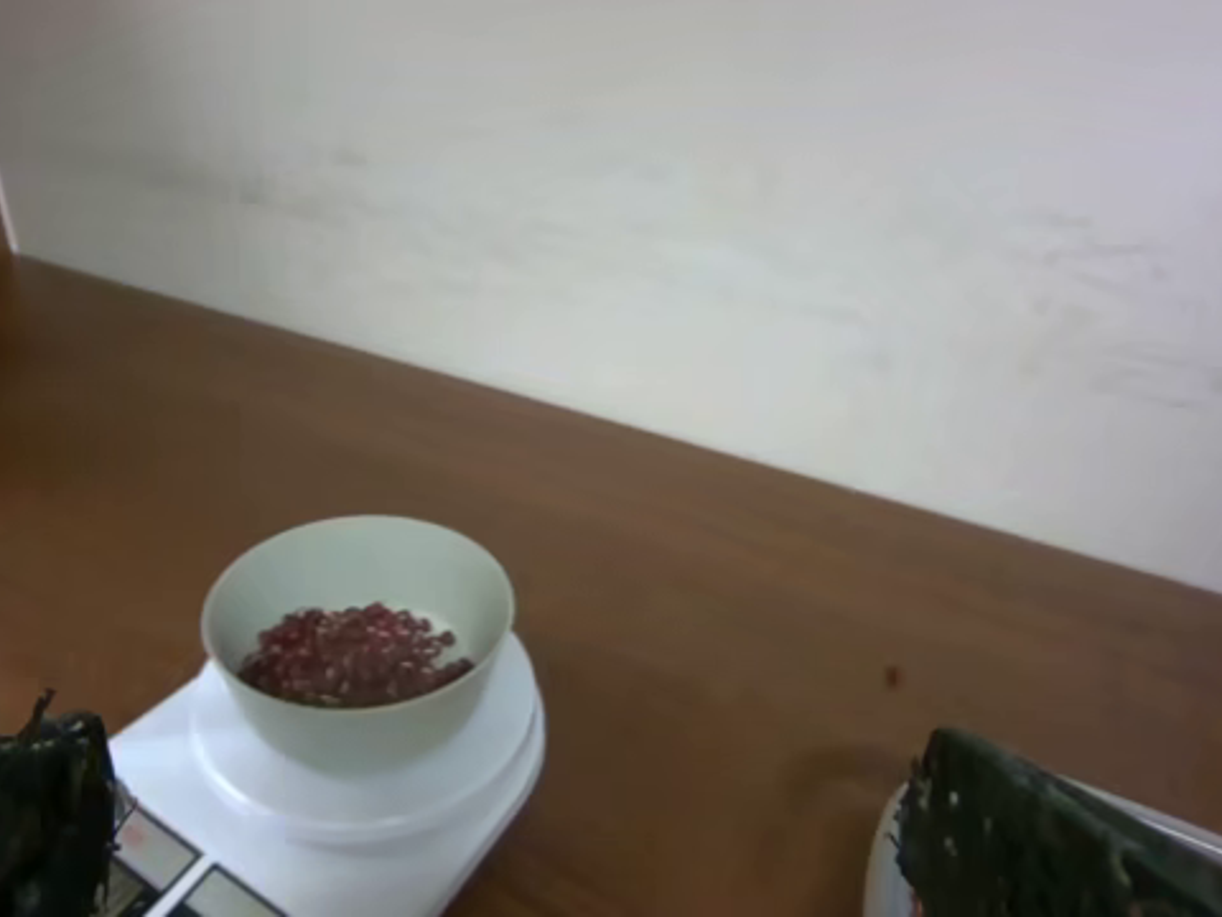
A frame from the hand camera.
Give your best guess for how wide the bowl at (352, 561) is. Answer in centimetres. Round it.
12 centimetres.
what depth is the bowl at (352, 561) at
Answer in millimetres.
379 millimetres.
